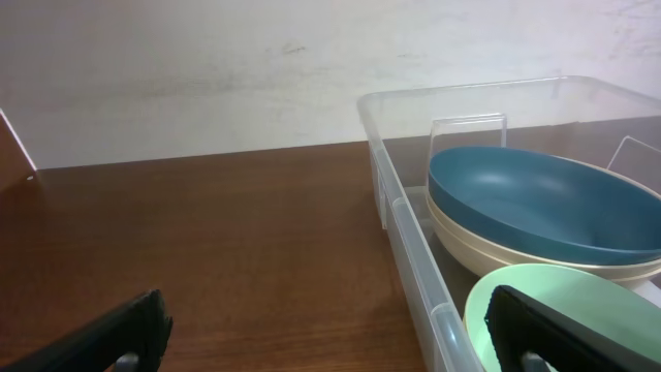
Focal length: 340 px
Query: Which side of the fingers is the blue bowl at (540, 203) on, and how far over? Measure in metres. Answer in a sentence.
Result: To be in line with the blue bowl at (540, 203), the fingertips should slide 0.231 metres to the right.
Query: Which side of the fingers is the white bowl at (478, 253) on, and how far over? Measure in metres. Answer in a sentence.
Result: To be in line with the white bowl at (478, 253), the fingertips should slide 0.118 metres to the right.
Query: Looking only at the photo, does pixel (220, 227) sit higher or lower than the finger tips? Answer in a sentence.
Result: Pixel (220, 227) is higher in the photo.
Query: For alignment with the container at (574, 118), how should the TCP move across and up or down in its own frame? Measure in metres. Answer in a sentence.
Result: In the gripper's own frame, pointing the fingers straight at the container at (574, 118) calls for a shift of 0.297 metres to the right and 0.031 metres down.
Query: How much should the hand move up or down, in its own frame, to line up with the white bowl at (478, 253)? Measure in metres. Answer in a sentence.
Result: In the end effector's frame, the vertical correction needed to align with the white bowl at (478, 253) is 0.094 metres down.
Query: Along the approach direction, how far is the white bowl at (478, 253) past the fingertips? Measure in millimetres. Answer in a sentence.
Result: Along the gripper's pointing direction, the white bowl at (478, 253) lies ahead of the fingertips by 147 millimetres.
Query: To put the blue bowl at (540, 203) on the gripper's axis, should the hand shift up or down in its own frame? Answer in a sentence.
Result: To aim directly at the blue bowl at (540, 203), the end effector must shift, in its own frame, down.
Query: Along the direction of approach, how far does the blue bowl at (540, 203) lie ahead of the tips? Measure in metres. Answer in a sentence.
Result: Along the gripper's pointing direction, the blue bowl at (540, 203) lies ahead of the fingertips by 0.252 metres.
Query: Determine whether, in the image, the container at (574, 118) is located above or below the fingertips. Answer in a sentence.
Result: The container at (574, 118) appears above the fingertips in the image.
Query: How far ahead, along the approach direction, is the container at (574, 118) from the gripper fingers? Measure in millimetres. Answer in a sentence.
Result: The fingertips would draw even with the container at (574, 118) after a forward move of 331 millimetres.
